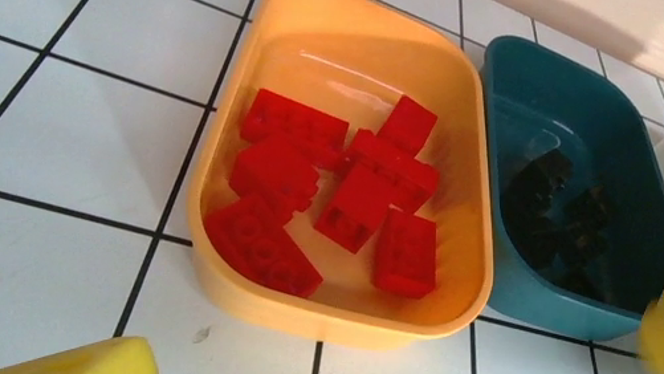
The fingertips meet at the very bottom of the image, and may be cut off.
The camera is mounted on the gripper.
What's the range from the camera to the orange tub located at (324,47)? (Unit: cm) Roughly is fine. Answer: Around 40 centimetres.
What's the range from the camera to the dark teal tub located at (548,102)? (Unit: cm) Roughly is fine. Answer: Around 49 centimetres.
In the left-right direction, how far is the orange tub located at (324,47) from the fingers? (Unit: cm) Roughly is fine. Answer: 7 centimetres to the left.
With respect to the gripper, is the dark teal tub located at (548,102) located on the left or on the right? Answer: Right.
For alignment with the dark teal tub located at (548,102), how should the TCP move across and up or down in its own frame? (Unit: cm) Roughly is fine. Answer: 13 centimetres to the right, 9 centimetres down.
